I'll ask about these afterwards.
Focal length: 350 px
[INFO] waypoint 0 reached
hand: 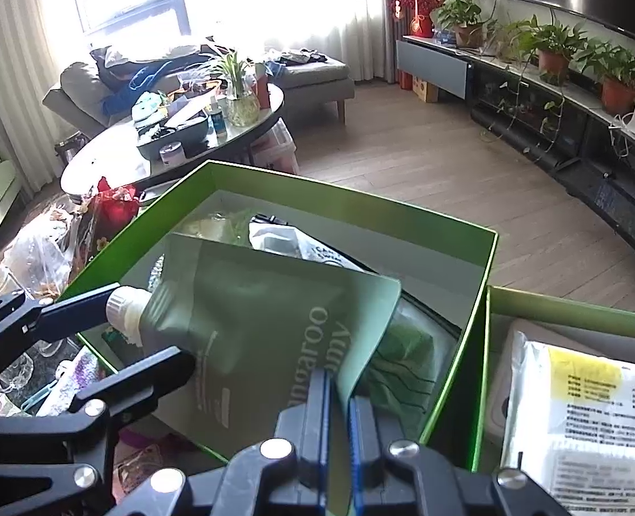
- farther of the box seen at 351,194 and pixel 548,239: Pixel 548,239.
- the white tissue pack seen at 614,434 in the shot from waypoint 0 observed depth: 92 mm.
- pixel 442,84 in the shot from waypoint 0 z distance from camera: 1793 mm.
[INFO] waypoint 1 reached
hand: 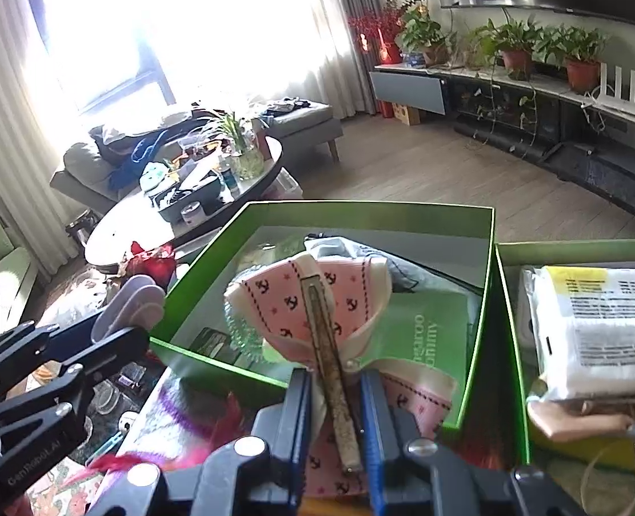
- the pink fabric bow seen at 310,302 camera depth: 121 mm.
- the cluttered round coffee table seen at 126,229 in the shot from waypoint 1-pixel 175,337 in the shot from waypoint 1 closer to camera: Pixel 175,337 in the shot from waypoint 1.
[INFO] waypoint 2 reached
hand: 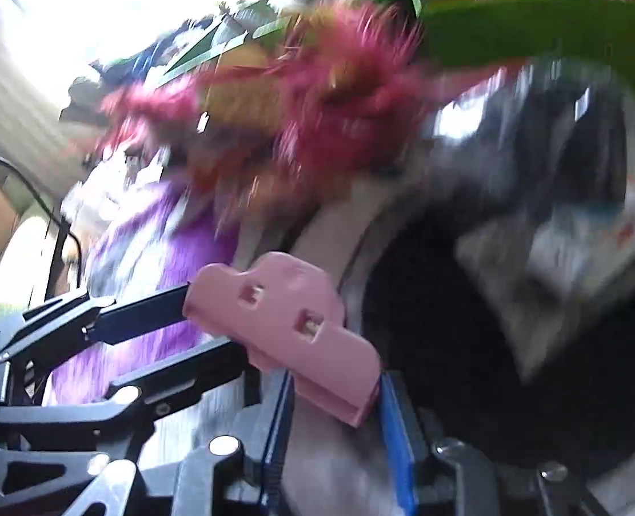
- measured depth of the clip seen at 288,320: 129 mm.
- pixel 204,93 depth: 234 mm.
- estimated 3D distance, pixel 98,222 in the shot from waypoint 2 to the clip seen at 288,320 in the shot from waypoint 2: 738 mm.
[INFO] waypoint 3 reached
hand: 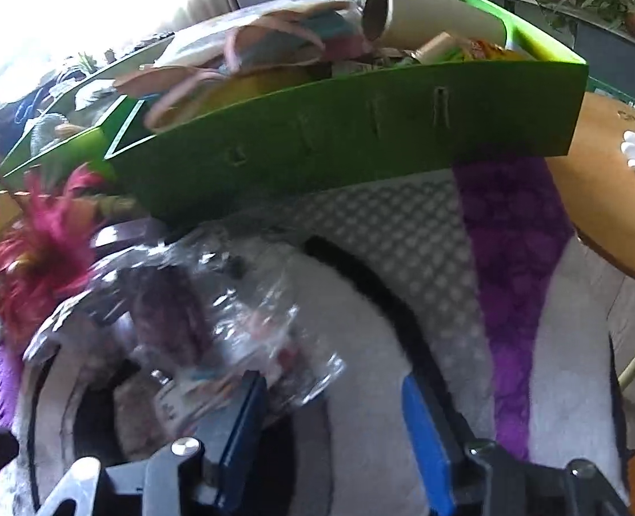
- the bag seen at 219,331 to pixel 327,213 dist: 86 mm.
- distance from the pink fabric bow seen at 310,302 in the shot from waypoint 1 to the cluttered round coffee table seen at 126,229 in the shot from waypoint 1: 1107 mm.
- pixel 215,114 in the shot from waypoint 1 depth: 1498 mm.
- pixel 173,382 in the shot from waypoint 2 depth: 120 mm.
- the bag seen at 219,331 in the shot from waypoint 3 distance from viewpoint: 144 mm.
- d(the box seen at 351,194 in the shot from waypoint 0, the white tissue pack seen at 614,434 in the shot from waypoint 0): 227 mm.
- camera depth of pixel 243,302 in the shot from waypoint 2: 139 mm.
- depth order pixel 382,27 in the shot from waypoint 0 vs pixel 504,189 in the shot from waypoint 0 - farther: Pixel 382,27 in the shot from waypoint 0.
